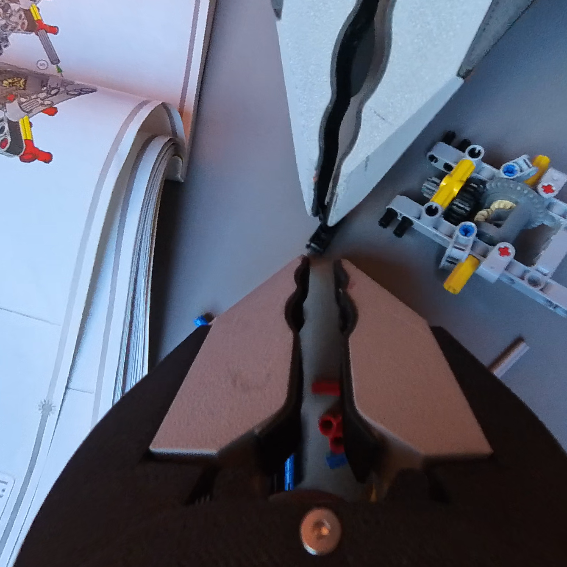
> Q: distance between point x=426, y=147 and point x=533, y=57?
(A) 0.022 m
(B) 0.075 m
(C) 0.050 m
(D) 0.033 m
(B) 0.075 m
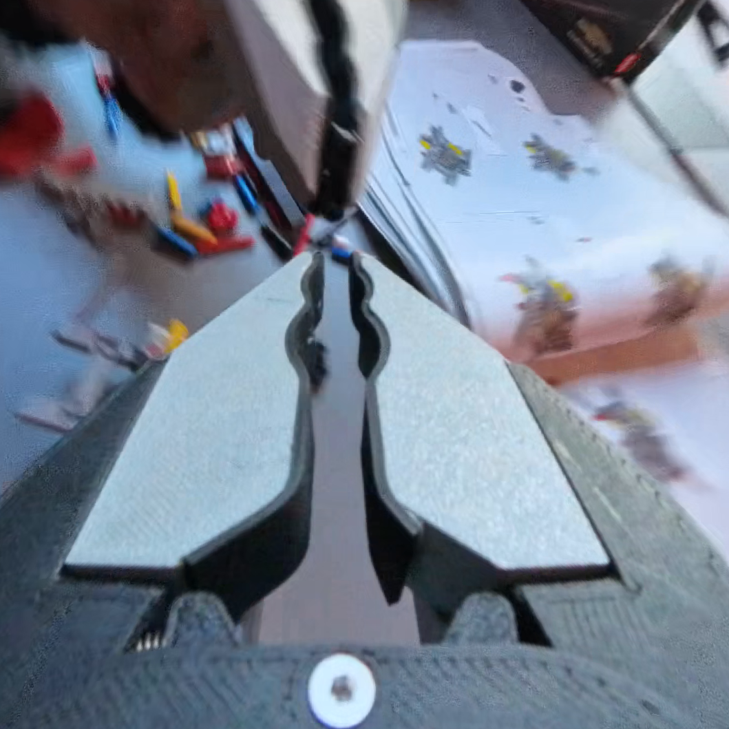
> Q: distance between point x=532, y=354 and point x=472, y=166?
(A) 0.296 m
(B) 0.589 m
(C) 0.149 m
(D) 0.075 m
(C) 0.149 m
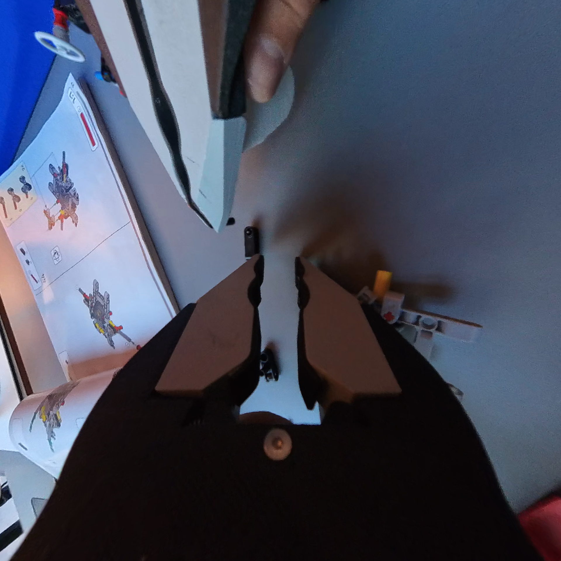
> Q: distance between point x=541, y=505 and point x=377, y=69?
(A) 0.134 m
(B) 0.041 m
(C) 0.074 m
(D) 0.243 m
(D) 0.243 m
